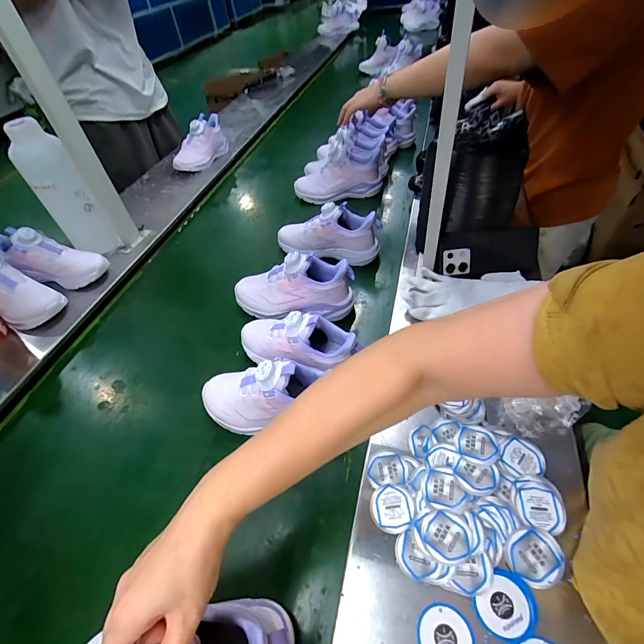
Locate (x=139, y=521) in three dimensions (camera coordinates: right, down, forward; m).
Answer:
(-0.230, 0.250, 0.438)

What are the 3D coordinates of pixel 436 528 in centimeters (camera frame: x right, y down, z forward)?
(11.9, 21.4, 36.1)

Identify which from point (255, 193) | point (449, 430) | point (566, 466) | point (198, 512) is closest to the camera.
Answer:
point (198, 512)

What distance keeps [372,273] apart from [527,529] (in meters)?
0.492

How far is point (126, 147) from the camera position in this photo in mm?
1040

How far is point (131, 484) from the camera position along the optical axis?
0.477 meters

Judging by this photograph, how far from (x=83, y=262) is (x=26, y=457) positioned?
36.9 centimetres

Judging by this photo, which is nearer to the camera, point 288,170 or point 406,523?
point 406,523

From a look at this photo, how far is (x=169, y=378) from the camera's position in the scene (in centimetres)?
59.2

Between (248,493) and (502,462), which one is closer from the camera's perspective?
(248,493)

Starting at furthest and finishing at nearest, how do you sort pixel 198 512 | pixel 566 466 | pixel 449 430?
1. pixel 566 466
2. pixel 449 430
3. pixel 198 512

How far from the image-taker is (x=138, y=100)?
3.344 feet

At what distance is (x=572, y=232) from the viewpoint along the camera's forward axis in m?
0.857

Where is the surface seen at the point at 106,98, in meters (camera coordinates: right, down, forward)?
(-0.588, -0.611, 0.952)

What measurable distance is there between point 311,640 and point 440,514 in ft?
0.579

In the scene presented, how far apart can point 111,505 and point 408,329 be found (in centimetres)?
45.4

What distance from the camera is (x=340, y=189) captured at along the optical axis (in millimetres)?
880

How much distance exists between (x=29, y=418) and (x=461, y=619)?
0.632 metres

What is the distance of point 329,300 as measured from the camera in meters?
0.583

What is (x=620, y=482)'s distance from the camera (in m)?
0.235

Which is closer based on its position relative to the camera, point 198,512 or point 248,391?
point 198,512

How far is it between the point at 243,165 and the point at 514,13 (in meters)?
0.786

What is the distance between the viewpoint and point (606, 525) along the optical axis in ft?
0.795
